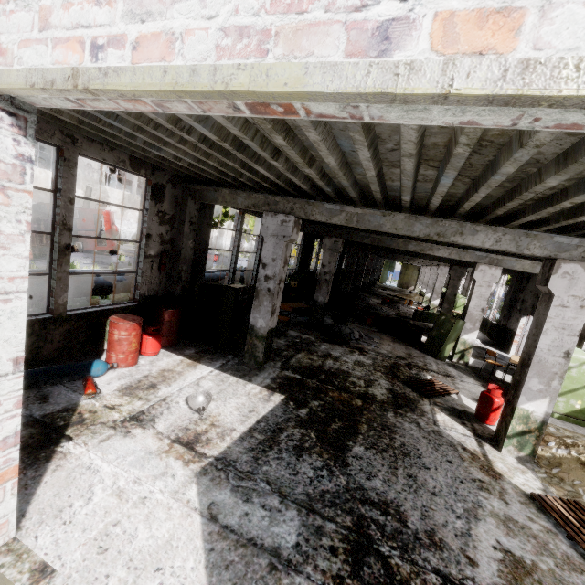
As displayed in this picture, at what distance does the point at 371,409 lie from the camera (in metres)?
6.62

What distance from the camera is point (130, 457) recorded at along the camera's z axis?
13.2 ft

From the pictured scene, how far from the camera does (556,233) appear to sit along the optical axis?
5.94 m

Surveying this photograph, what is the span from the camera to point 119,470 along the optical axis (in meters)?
3.79

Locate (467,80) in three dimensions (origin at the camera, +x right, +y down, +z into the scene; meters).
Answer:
(0.60, -0.73, 1.01)

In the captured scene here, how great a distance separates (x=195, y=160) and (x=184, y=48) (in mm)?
4978

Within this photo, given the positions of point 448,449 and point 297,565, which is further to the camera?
point 448,449

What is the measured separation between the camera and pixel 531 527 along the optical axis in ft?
13.7

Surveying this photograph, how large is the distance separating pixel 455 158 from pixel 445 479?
4874 mm

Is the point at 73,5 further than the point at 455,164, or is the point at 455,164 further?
the point at 455,164

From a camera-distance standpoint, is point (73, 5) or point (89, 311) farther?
point (89, 311)

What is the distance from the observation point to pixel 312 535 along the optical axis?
3.43m

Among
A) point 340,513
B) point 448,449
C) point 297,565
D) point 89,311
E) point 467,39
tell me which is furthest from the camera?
point 89,311

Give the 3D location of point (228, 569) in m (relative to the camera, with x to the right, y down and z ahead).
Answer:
(-0.63, 2.76, 2.91)

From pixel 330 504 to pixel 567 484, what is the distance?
462 cm

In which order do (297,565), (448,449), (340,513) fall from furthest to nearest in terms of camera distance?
(448,449) > (340,513) > (297,565)

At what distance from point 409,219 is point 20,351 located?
6326mm

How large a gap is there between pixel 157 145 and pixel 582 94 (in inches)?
227

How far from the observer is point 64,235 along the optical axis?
5.57 meters

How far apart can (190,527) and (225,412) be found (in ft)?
7.29

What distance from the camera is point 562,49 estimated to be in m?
0.93

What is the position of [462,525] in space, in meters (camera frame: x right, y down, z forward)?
(2.31, 3.17, 3.98)

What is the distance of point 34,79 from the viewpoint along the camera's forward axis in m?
1.76
